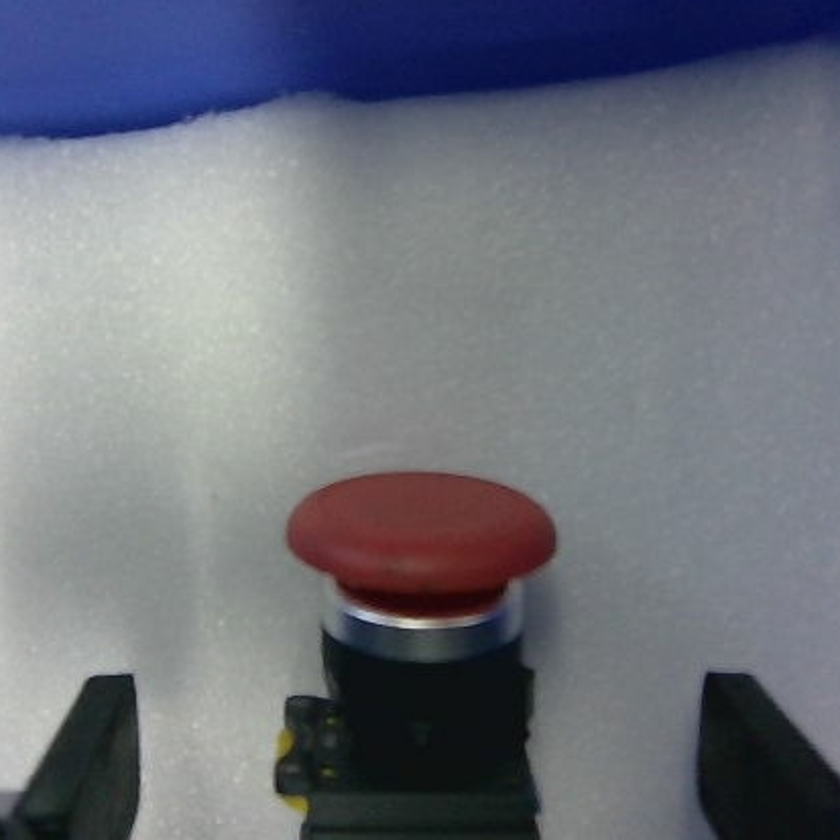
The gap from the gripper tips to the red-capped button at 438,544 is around 5 cm.
